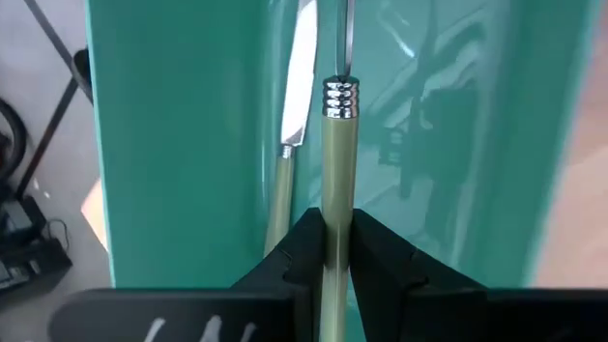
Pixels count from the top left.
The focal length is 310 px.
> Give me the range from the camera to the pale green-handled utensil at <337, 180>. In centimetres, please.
Depth: 8.6 cm.
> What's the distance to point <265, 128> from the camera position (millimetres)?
I'd say 232 mm.
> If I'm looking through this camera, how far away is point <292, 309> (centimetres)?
Somewhere near 3.4 cm.
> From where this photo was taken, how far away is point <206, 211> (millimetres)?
Estimated at 199 mm.
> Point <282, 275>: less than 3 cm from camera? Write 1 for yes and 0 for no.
0
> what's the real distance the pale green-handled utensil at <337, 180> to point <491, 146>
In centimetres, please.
Best guess: 13.2 cm.
